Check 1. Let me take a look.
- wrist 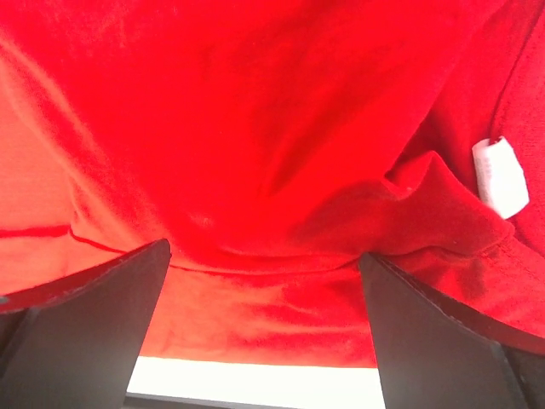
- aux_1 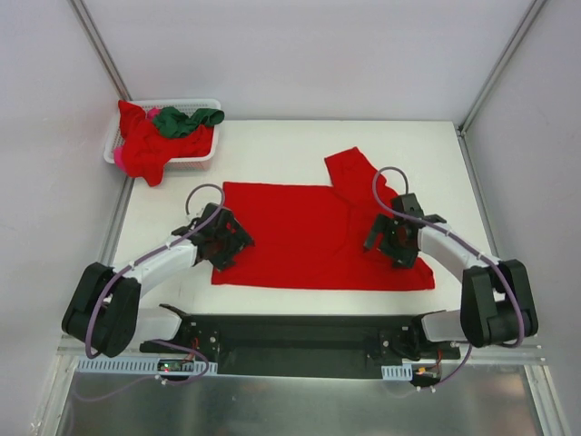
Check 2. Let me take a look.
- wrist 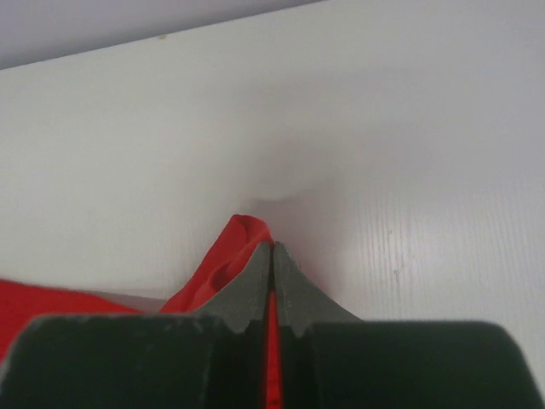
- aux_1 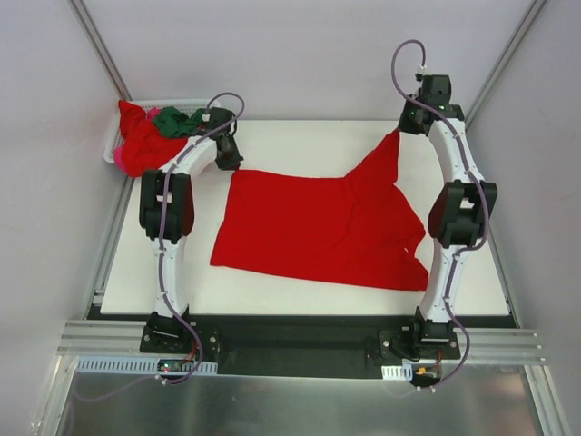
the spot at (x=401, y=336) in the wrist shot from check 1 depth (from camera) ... 113 millimeters
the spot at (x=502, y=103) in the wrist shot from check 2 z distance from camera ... 275 millimeters
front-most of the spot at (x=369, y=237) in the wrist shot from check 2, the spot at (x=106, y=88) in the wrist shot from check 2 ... the spot at (x=369, y=237) in the wrist shot from check 2
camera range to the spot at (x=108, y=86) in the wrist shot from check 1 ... 131 millimeters
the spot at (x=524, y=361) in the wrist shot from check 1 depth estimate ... 60 millimeters
